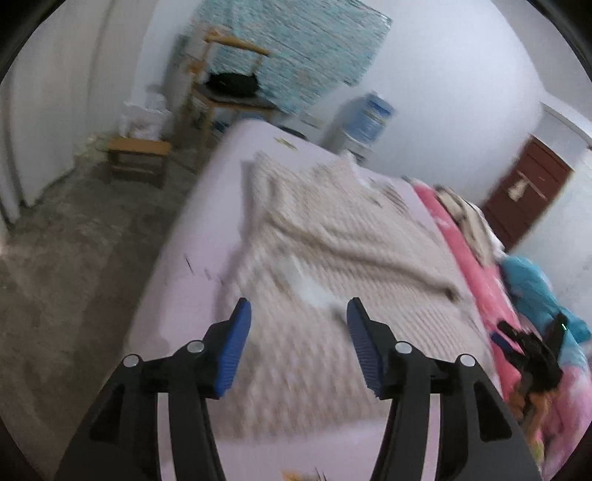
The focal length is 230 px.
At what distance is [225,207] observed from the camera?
26.5 centimetres

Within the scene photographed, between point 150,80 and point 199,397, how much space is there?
1601mm

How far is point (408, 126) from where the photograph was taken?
150.8 centimetres

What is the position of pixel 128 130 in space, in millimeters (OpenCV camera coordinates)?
(-912, -646, 864)

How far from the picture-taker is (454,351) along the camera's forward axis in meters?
0.24

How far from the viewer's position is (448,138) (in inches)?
61.55

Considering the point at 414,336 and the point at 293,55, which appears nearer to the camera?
the point at 414,336

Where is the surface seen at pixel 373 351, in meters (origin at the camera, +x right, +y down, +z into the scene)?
(0.030, 0.039, 0.079)

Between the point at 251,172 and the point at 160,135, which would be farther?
the point at 160,135

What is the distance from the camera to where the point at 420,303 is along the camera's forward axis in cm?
26.6

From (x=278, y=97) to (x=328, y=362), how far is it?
5.514 feet

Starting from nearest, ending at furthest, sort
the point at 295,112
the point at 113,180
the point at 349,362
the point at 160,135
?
the point at 349,362 < the point at 113,180 < the point at 160,135 < the point at 295,112

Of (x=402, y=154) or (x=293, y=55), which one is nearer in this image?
(x=293, y=55)

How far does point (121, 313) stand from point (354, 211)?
0.65 m

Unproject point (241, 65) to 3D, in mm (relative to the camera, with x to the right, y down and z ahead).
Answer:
(-372, -1260, 1153)

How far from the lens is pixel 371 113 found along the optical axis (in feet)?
4.44

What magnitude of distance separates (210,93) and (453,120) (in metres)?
1.96

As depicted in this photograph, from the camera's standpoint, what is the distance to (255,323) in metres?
0.17

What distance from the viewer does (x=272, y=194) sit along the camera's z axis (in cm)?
27.4

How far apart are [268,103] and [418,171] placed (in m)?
1.51

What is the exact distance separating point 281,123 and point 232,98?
2.504ft

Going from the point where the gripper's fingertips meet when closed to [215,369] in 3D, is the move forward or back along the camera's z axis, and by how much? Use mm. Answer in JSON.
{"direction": "back", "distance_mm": 61}

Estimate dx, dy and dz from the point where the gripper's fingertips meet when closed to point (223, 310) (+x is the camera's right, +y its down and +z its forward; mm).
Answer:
(-61, 17, 51)

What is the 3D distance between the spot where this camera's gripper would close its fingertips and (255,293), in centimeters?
7.3

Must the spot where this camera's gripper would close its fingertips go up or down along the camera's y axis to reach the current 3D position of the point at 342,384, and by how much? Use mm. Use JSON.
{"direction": "down", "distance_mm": 79}

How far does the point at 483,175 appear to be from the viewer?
73.63 inches

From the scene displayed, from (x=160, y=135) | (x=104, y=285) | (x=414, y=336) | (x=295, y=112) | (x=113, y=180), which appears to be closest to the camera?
(x=414, y=336)
